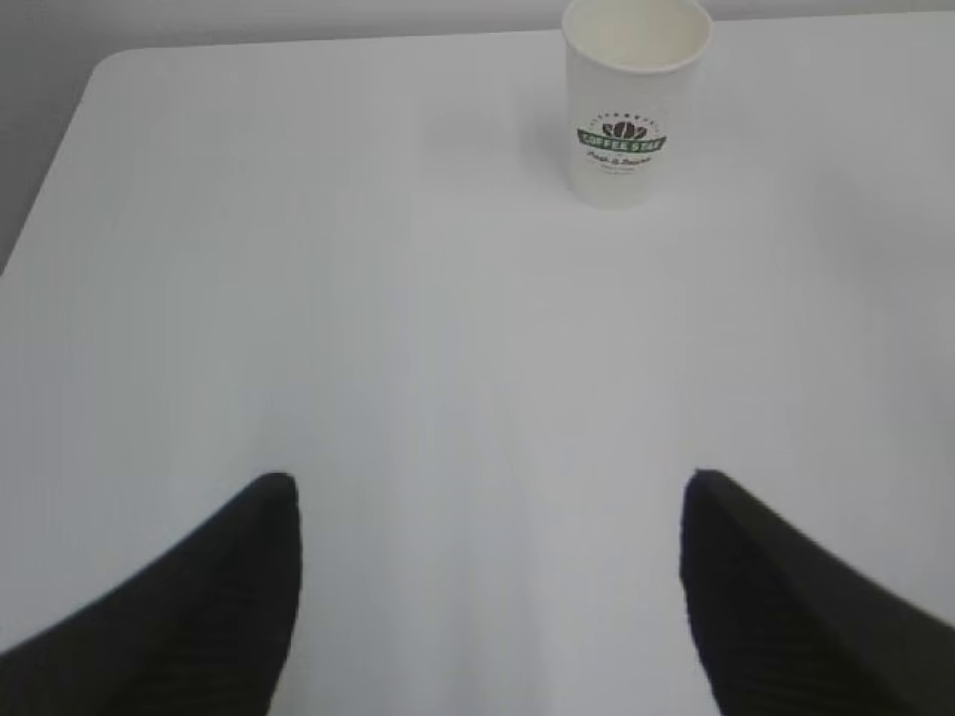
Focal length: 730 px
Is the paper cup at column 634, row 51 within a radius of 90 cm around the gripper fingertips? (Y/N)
Y
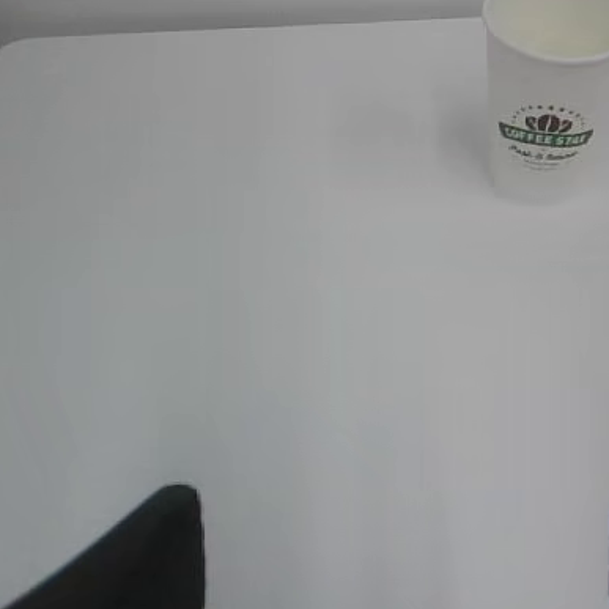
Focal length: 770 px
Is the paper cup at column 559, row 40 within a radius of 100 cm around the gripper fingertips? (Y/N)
Y
